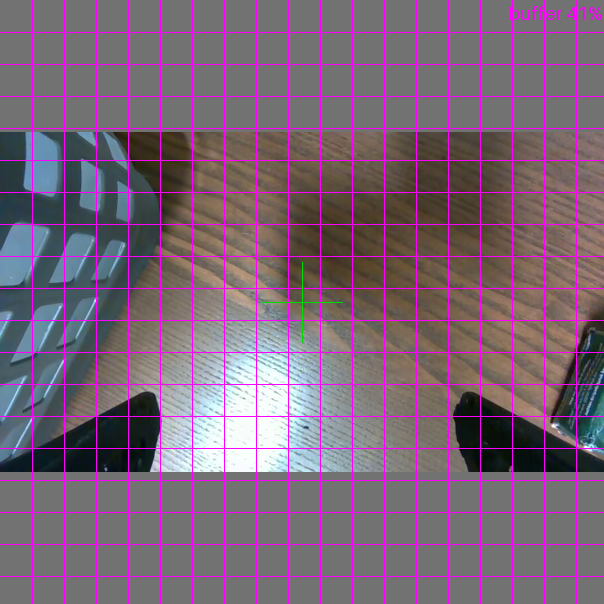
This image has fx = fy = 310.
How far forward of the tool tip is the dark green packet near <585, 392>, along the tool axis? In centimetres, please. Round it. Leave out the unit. 6
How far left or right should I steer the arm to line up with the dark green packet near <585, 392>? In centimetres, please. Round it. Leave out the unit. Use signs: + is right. 16
